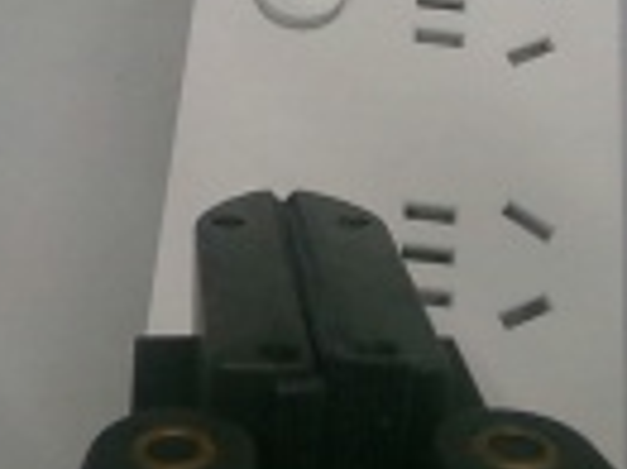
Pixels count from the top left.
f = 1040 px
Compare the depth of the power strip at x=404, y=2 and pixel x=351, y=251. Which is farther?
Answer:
The power strip at x=404, y=2
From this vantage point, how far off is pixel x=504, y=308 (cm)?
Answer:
15.4 cm
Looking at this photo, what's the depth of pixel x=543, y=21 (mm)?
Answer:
170 mm
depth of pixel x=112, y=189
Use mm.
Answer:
186 mm
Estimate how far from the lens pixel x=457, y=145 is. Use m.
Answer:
0.161 m
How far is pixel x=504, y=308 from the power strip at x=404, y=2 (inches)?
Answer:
2.0 in
